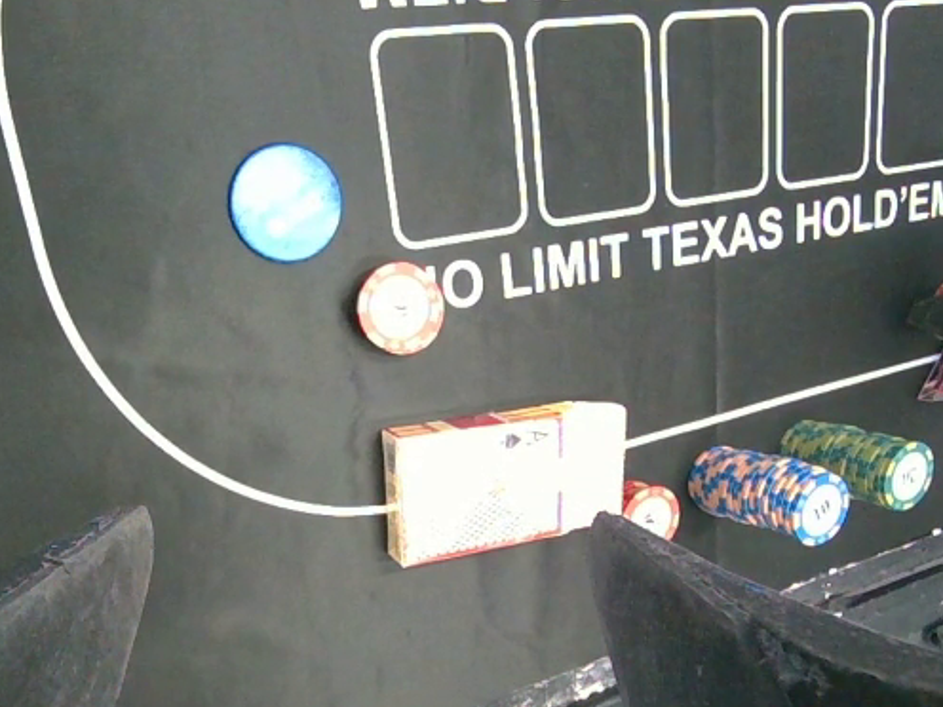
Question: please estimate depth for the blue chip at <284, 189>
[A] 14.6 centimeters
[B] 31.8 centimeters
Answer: [B] 31.8 centimeters

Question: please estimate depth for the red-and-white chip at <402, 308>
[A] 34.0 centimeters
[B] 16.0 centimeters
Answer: [A] 34.0 centimeters

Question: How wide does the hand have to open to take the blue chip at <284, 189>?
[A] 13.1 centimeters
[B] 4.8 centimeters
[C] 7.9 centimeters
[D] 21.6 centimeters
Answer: [B] 4.8 centimeters

